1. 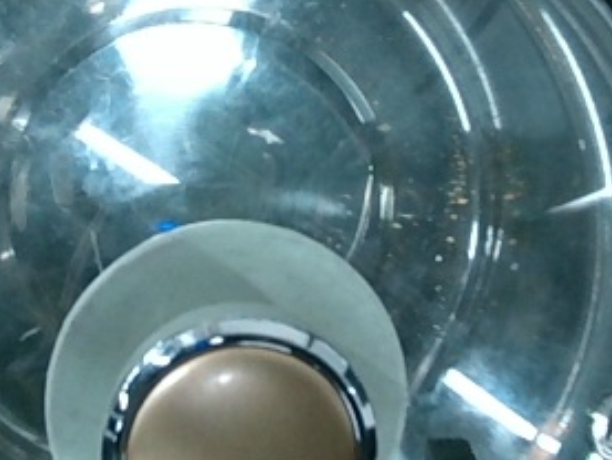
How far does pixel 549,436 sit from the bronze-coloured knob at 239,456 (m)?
0.096 m

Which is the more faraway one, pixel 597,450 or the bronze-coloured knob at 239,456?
pixel 597,450

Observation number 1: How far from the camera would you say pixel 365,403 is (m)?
0.142 m

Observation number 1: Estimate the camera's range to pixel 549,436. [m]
0.206 m

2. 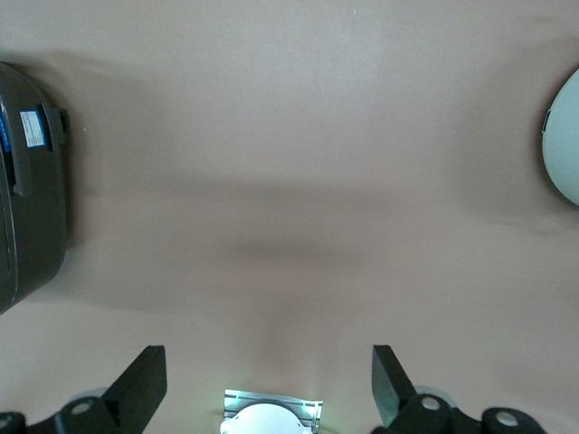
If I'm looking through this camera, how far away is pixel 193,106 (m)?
0.525 m

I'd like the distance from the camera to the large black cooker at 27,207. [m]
0.455 m

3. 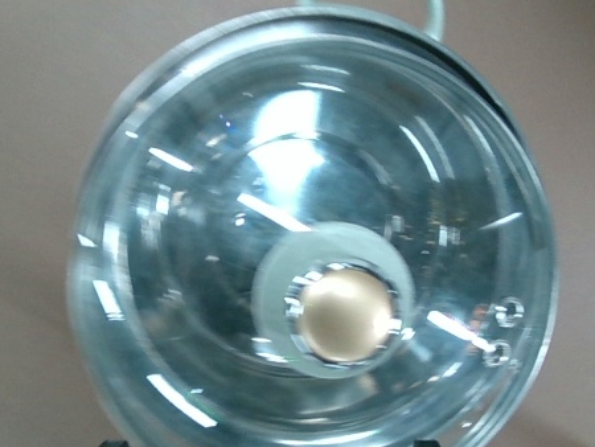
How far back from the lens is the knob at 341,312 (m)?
0.188 m

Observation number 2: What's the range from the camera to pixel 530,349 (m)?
0.627 m

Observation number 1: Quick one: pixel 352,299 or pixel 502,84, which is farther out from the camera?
pixel 502,84

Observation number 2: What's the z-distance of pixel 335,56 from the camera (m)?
0.498 m

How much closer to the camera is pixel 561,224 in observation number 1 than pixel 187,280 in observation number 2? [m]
0.414 m

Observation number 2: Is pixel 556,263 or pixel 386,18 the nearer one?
pixel 386,18

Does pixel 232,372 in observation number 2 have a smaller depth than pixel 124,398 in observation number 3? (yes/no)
no

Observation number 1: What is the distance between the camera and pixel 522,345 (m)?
0.205 m

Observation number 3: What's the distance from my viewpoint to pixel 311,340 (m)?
0.189 m

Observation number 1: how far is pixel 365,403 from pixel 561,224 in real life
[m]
0.079 m

